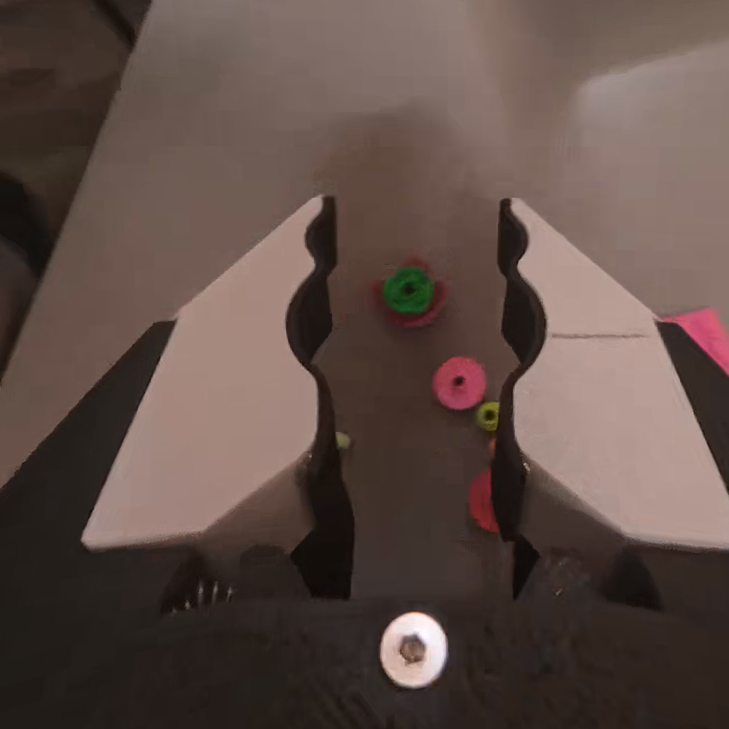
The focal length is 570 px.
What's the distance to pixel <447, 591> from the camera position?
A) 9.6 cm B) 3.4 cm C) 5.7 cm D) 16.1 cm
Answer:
D
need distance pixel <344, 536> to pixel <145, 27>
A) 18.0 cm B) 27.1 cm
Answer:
B
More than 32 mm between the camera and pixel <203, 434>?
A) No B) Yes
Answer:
B
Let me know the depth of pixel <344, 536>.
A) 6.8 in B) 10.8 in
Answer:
A
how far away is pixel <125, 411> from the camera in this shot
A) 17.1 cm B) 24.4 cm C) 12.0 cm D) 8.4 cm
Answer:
D
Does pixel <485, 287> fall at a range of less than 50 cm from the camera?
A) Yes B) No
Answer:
A
